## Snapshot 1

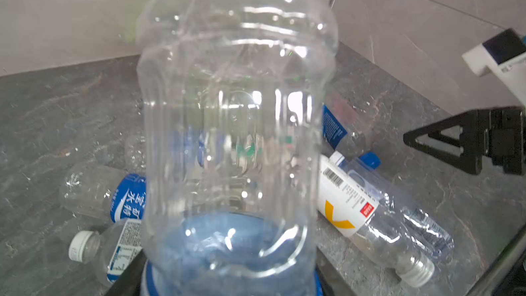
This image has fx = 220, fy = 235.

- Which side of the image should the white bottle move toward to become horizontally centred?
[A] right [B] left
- [B]
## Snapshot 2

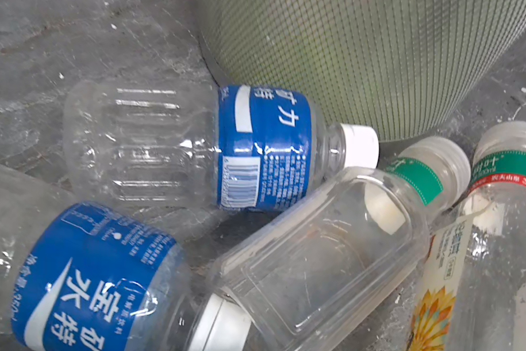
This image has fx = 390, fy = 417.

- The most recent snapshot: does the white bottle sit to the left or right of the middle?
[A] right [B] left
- [B]
